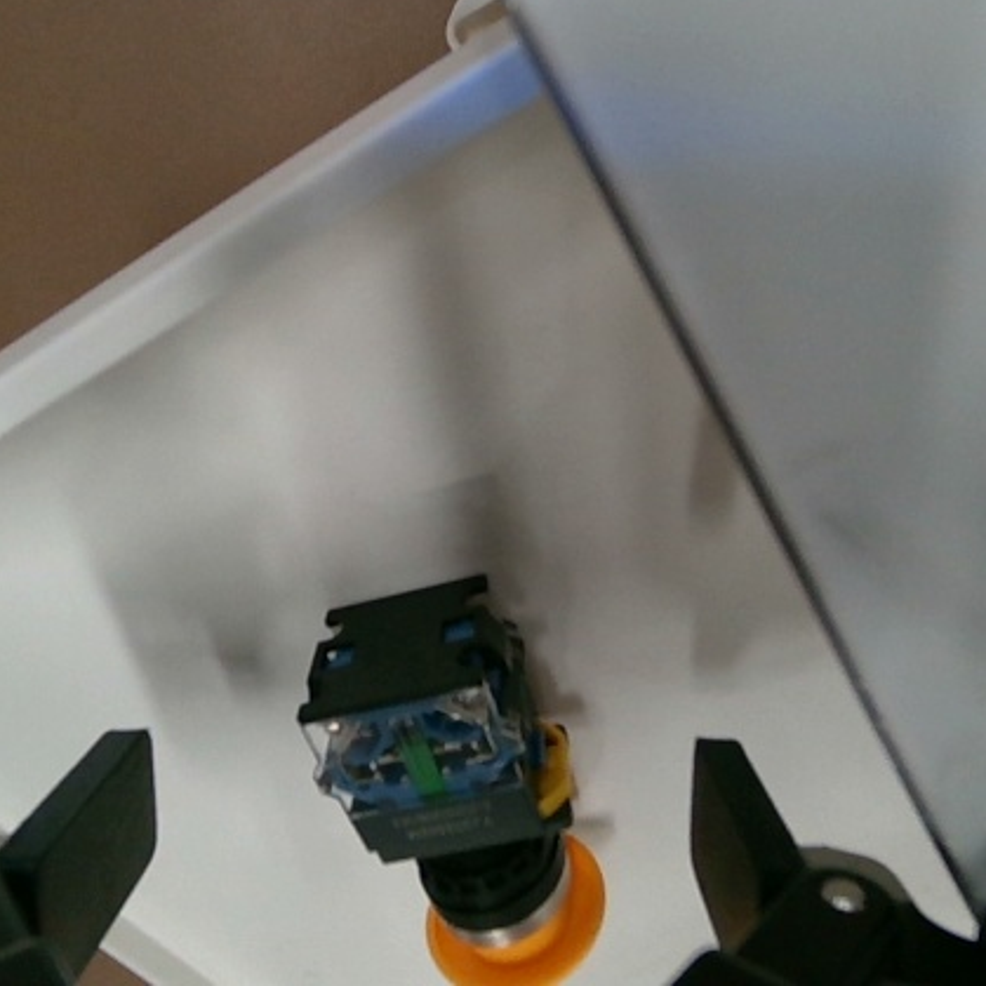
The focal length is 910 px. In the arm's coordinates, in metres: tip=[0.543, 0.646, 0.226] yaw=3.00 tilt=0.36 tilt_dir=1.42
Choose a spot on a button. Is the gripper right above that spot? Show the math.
Button: pixel (436, 763)
Spot straight below the gripper: (428, 756)
Offset right in the picture ≈ 0.002 m
Offset up in the picture ≈ 0.006 m
Picture right, in the arm's axes = (cos(yaw), sin(yaw)) = (cos(3.00), sin(3.00)) = (-0.990, 0.141)
Picture up, in the arm's axes = (-sin(yaw), cos(yaw)) = (-0.141, -0.990)
Move = offset right × picture right + offset up × picture up = 0.002 × (-0.990, 0.141) + 0.006 × (-0.141, -0.990) = (-0.003, -0.006) m
New position = tip + move = (0.543, 0.646) + (-0.003, -0.006) = (0.540, 0.640) m
Length of the move = √((-0.003)² + (-0.006)²) = 0.007 m
Lined up (within 0.02 m)? 0.007 < 0.02, so yes
